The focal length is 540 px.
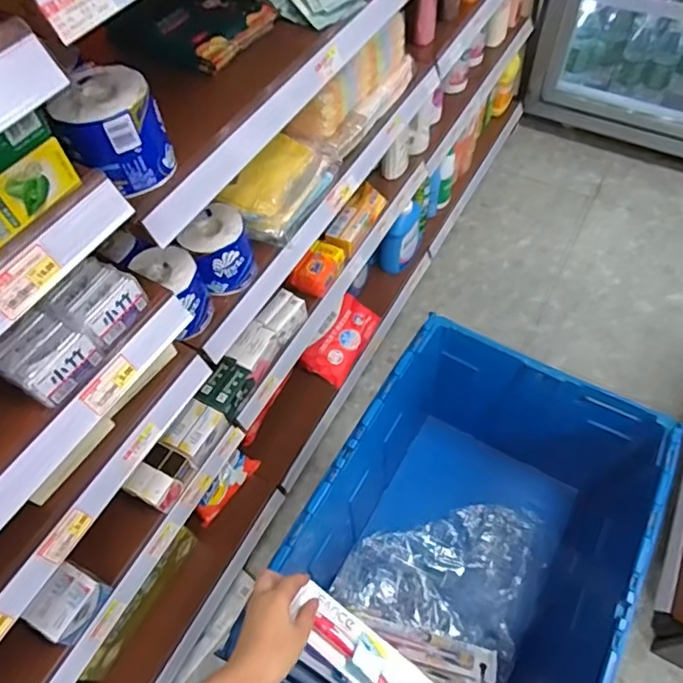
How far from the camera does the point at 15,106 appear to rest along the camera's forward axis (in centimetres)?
43.2

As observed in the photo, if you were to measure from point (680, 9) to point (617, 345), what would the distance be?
3.703ft

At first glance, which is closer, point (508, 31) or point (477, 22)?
point (477, 22)

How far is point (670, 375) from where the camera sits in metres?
1.71

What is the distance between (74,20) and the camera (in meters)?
0.45

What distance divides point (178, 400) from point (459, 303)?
1264mm

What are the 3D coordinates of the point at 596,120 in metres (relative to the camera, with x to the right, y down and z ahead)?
(1.021, -0.885, 2.168)

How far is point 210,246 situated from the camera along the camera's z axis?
2.821ft

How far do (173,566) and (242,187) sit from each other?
853 millimetres

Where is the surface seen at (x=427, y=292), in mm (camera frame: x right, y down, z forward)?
(304, -172, 1903)

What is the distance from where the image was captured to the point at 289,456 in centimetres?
140.3

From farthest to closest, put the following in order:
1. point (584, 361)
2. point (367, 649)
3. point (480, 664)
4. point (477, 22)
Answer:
point (584, 361) > point (477, 22) > point (480, 664) > point (367, 649)

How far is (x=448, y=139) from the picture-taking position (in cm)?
156.2

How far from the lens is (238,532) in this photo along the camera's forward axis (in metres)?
1.30

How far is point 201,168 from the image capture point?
2.243 feet

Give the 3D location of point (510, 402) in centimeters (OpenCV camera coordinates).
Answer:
(31.4, 11.4, 100.5)

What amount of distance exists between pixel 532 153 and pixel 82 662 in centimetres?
210.4

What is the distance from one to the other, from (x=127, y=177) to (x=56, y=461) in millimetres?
336

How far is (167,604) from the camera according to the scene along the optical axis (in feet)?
4.04

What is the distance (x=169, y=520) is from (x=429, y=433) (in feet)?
1.71

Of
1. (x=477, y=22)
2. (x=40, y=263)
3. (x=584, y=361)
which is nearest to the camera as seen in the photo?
(x=40, y=263)

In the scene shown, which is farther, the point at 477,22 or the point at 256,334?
the point at 477,22

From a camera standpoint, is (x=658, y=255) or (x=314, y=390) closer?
(x=314, y=390)
